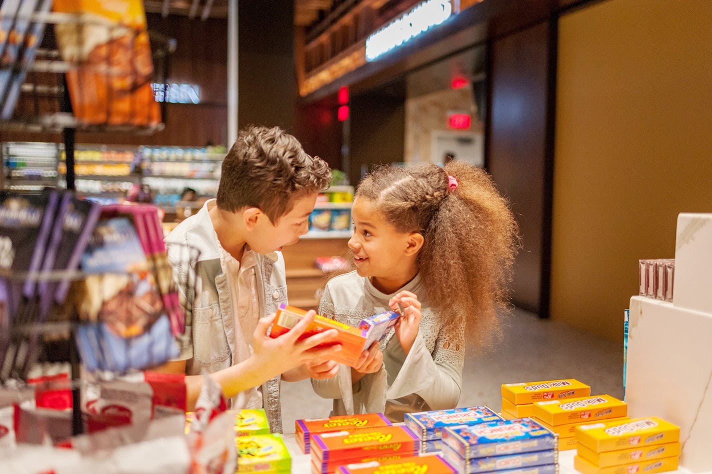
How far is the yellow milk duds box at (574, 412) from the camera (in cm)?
146.2
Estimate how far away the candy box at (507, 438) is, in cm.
118.8
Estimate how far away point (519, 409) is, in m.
1.510
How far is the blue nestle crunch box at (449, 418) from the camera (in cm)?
133.3
